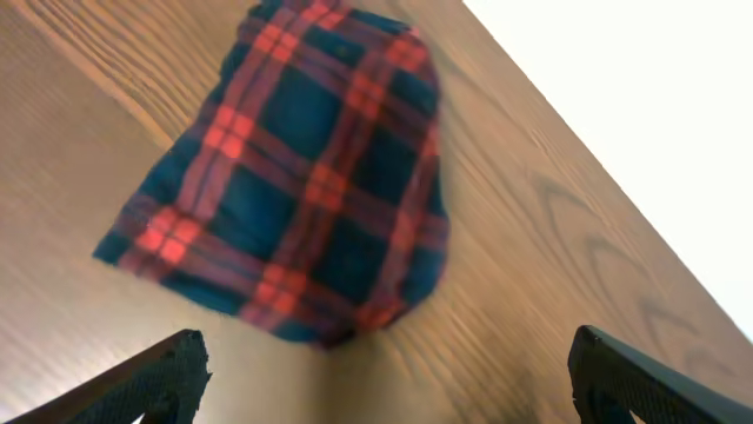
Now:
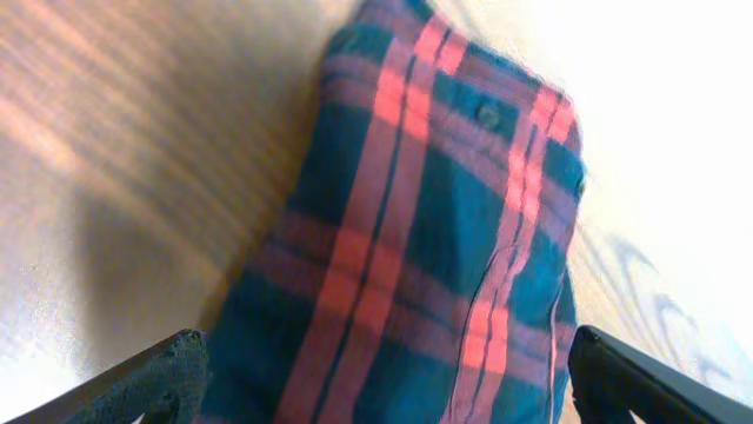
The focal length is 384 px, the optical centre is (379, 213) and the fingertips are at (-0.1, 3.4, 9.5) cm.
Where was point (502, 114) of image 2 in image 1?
[351, 50]
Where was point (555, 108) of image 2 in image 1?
[409, 50]
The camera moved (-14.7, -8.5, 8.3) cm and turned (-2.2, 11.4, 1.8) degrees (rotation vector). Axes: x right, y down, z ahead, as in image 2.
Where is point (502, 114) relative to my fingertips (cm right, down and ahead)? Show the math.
Match in image 1: (351, 50)
Lens distortion: small
Without the rotation = (351, 50) rotated by (2.2, -11.4, -1.8) degrees = (265, 28)
Shift in x = 265 − 502 = -237 px
Pixels from centre = 265 − 379 = -114 px
Depth = (focal length × move right − pixels from centre × move ahead) / shift = (384 × (-14.7) − (-114) × 8.3) / (-237) = (-5644.8 − (-946.2)) / (-237) = -4698.6 / (-237) = 19.8 cm
Right of the camera = (x − centre x) × depth / focal length = (502 − 379) × 19.8 / 384 = 6.3 cm
Down from the camera = (y − centre y) × depth / focal length = (114 − 213) × 19.8 / 384 = -5.1 cm
Offset = (right, down, depth) − fingertips = (6.3, -5.1, 19.8) − (-0.1, 3.4, 9.5) = (6.4, -8.5, 10.3) cm
Between the fingers? no
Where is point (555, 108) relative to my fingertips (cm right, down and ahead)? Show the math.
Match in image 1: (409, 50)
Lens distortion: small
Without the rotation = (409, 50) rotated by (2.2, -11.4, -1.8) degrees = (327, 32)
Shift in x = 327 − 555 = -228 px
Pixels from centre = 327 − 379 = -52 px
Depth = (focal length × move right − pixels from centre × move ahead) / shift = (384 × (-14.7) − (-52) × 8.3) / (-228) = (-5644.8 − (-431.6)) / (-228) = -5213.2 / (-228) = 22.9 cm
Right of the camera = (x − centre x) × depth / focal length = (555 − 379) × 22.9 / 384 = 10.5 cm
Down from the camera = (y − centre y) × depth / focal length = (108 − 213) × 22.9 / 384 = -6.3 cm
Offset = (right, down, depth) − fingertips = (10.5, -6.3, 22.9) − (-0.1, 3.4, 9.5) = (10.6, -9.7, 13.4) cm
Between the fingers? no
